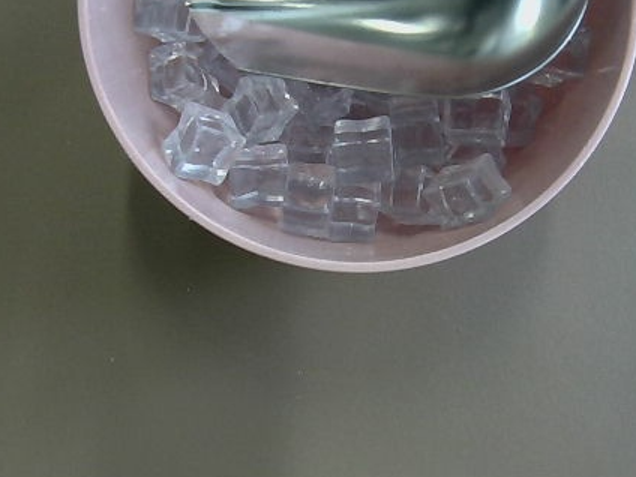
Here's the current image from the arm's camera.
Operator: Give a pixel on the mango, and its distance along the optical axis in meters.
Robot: I can't spot any mango.
Operator: Work out how far the pink bowl @ (357,234) is from the camera's viewpoint. [meters] Round it.
Robot: 0.29 metres
